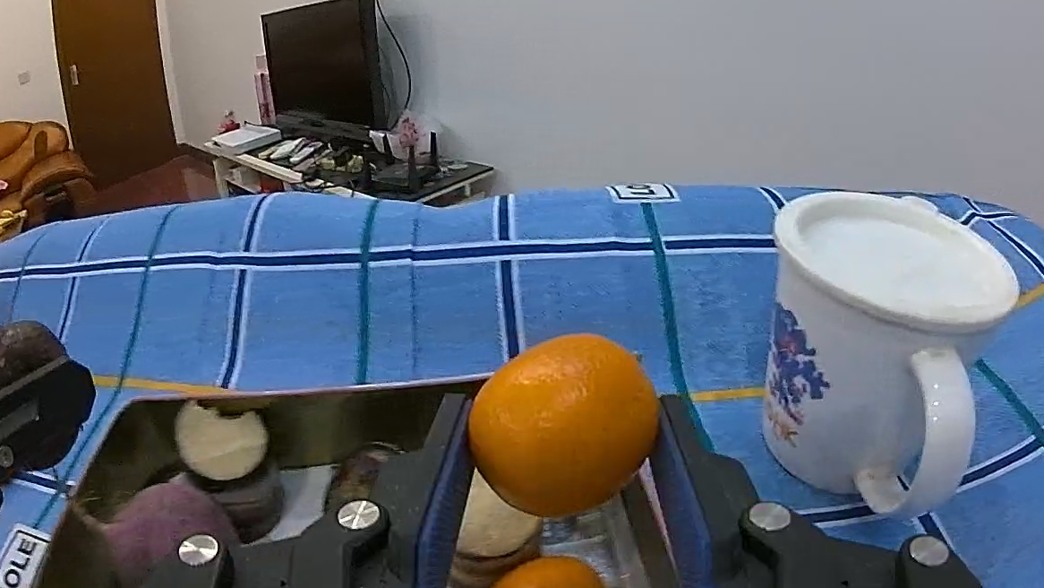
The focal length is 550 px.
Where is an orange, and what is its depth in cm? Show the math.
Position in the image: (564, 421)
Opposite edges: (485, 477), (645, 374)
Span in pixels = sqrt((645 - 485)^2 + (477 - 374)^2) = 190 px
Physical span: about 3.7 cm
Depth = focal length * physical span / span in pixels = 550 * 3.7 / 190 = 10.7 cm
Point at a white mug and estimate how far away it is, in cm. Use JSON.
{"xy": [893, 296], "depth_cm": 14.7}
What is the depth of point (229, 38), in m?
2.463
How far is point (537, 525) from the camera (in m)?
0.151
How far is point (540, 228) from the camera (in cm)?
28.4
